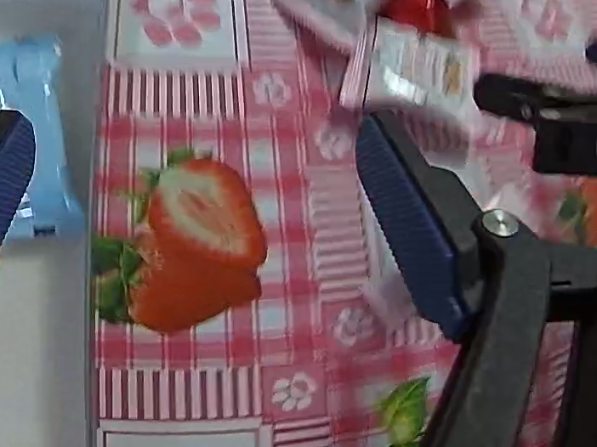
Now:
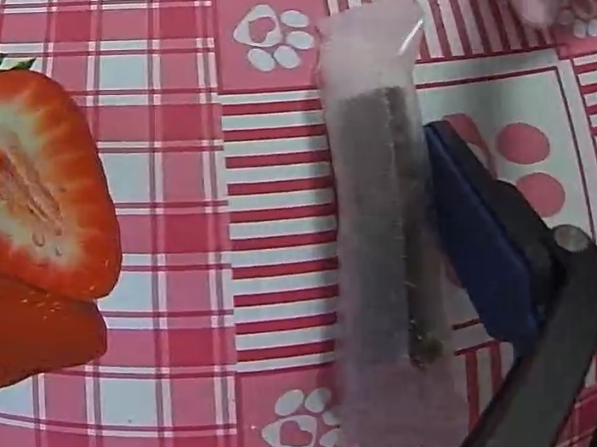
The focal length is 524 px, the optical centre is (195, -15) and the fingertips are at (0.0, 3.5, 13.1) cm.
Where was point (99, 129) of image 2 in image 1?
[251, 187]
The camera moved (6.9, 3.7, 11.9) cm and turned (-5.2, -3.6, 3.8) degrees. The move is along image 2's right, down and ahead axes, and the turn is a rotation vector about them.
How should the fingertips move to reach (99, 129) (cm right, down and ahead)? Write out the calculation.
Match in image 1: (251, 187)
Lens distortion: large, but it has little effect on this depth
Corrected for the turn = (251, 187) rotated by (5.2, 3.6, -3.8) degrees = (294, 131)
Disparity in x = 294 - 99 = 195 px
Pixels from centre = 294 - 195 = 99 px
Depth = (focal length × move right - pixels from centre × move ahead) / disparity = (524 × 6.9 - 99 × 11.9) / 195 = (3615.6 - 1178.1) / 195 = 2437.5 / 195 = 12.5 cm
Right of the camera ≈ -2.4 cm
Down from the camera ≈ 3.6 cm
From the fingertips = (right, down, depth) - fingertips = (-2.4, 3.6, 12.5) - (0.0, 3.5, 13.1) = (-2.4, 0.1, -0.6) cm
Between the fingers? maybe
